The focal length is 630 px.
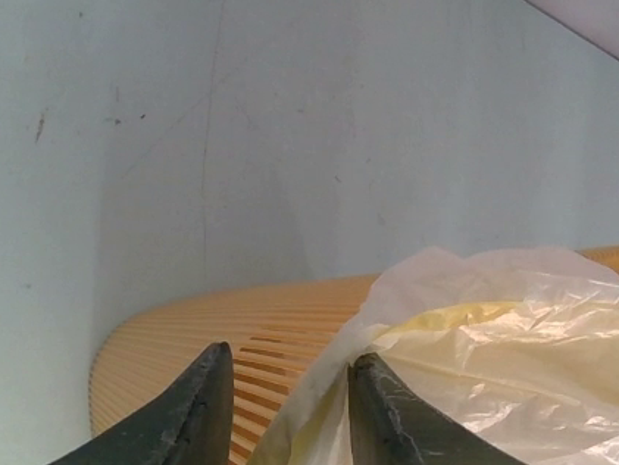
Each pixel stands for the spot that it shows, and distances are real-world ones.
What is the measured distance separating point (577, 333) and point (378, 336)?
0.211 feet

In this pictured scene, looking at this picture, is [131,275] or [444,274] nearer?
[444,274]

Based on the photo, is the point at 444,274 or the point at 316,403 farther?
the point at 444,274

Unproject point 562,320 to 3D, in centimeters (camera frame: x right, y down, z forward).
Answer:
(7.5, 2.6, 18.8)

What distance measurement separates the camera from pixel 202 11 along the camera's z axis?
1.546ft

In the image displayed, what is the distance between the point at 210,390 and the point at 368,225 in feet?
1.452

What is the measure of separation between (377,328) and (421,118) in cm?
44.6

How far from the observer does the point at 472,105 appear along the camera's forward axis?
62.8 cm

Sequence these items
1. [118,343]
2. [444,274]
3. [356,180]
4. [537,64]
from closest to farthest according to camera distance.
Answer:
1. [444,274]
2. [118,343]
3. [356,180]
4. [537,64]

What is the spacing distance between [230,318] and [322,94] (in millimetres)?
282

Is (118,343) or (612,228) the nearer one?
(118,343)

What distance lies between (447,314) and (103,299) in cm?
29.5

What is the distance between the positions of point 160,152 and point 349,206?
16.8 cm

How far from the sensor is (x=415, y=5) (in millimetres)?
592

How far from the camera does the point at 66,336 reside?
1.315ft

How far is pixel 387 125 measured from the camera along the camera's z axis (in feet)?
1.853

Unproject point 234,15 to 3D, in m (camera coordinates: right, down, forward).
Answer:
(-0.057, -0.162, 0.486)

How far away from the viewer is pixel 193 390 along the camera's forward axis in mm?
107

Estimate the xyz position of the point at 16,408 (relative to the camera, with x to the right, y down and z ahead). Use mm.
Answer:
(-183, 109, 380)

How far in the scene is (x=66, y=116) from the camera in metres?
0.411

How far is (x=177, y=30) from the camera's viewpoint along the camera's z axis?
18.08 inches

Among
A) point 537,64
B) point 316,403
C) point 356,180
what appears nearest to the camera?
point 316,403

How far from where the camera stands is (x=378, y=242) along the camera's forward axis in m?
0.552
